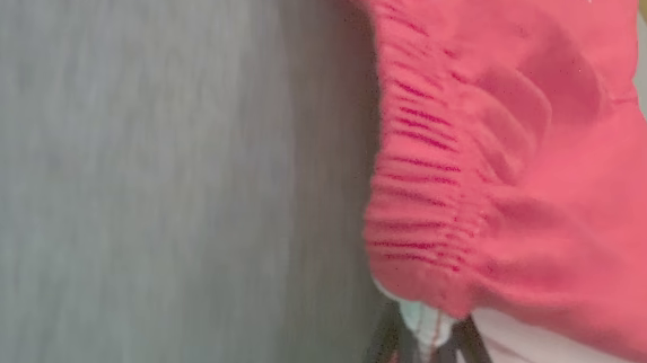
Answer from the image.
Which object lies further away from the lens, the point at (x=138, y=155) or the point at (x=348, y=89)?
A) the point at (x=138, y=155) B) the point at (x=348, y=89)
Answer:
B)
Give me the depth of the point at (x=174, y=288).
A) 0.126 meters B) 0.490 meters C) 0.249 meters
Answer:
A)
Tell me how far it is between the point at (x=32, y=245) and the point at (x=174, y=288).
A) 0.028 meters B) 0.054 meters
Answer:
A)
